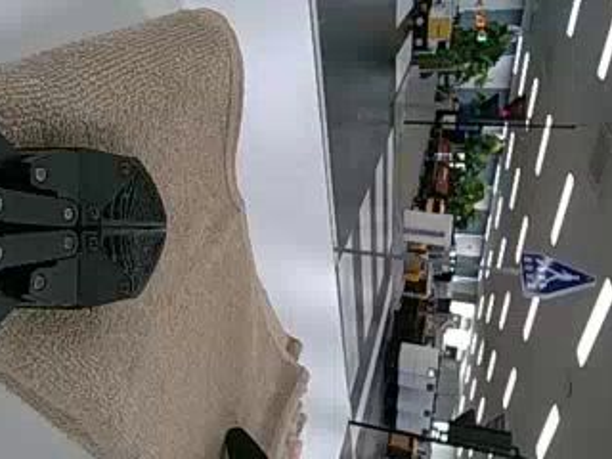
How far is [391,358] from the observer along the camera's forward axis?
878.4 centimetres

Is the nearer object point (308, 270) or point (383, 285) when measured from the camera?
point (308, 270)

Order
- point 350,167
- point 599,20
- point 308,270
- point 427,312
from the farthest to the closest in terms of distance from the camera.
point 427,312 > point 599,20 > point 350,167 > point 308,270

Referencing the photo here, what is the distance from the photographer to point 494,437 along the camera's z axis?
4640 millimetres

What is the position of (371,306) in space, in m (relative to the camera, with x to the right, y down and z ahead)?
(0.999, 1.175, 6.287)

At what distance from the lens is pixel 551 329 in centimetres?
638.3

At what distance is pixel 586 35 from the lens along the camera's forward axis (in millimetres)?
6259

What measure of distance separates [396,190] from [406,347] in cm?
328.5

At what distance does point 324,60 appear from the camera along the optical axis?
120.56 inches

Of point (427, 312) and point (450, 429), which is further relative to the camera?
point (427, 312)

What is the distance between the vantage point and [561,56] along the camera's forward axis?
7.583 metres

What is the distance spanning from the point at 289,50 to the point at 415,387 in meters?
9.093

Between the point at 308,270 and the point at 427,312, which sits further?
the point at 427,312

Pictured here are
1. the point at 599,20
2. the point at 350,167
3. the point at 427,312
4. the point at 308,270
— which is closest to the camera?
the point at 308,270

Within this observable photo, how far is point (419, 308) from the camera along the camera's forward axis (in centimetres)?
967.3

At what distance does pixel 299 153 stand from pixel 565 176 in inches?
292.81

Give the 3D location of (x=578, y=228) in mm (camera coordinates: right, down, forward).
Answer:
(3758, -12, 5682)

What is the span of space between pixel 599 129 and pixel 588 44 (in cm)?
180.1

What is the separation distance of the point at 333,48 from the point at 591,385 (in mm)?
4599

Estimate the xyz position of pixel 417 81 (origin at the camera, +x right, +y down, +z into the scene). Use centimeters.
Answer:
(227.8, -302.0, 841.0)

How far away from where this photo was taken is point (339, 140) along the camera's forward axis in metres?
3.717

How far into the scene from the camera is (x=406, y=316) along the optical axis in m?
9.571

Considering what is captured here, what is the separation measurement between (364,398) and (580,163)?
4.679m
